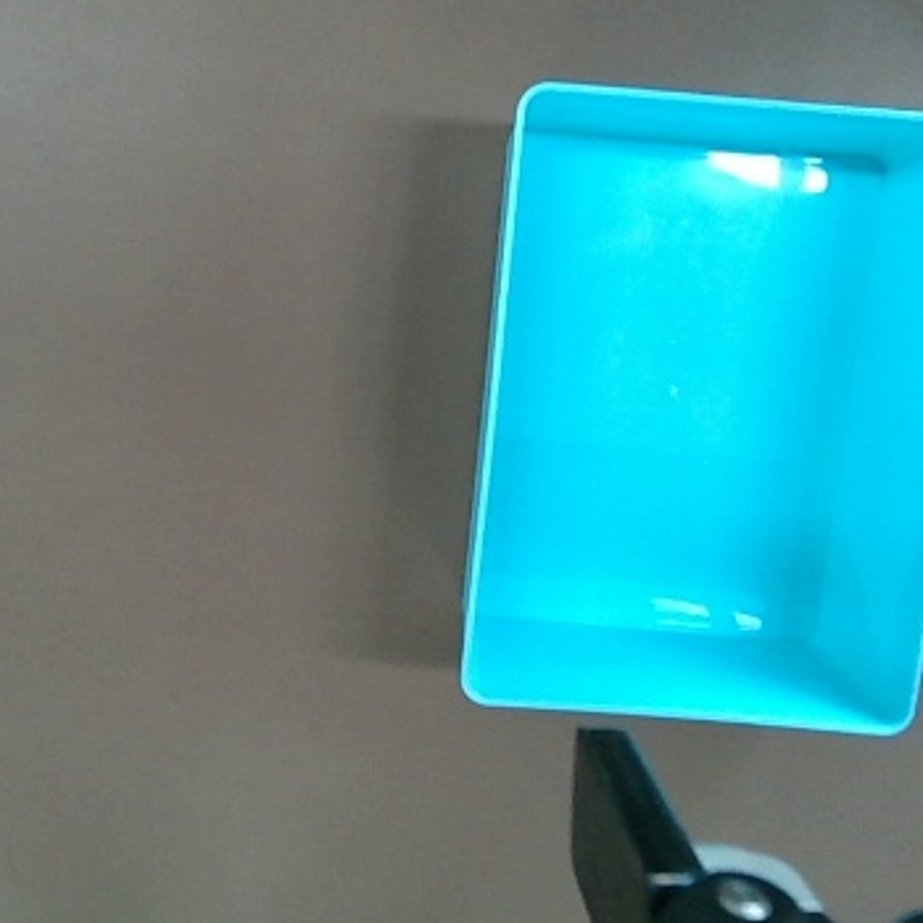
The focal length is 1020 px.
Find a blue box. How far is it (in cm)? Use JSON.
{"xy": [742, 304], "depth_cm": 60.5}
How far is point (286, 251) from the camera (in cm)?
60.8
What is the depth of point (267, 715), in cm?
64.9
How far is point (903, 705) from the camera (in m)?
0.535
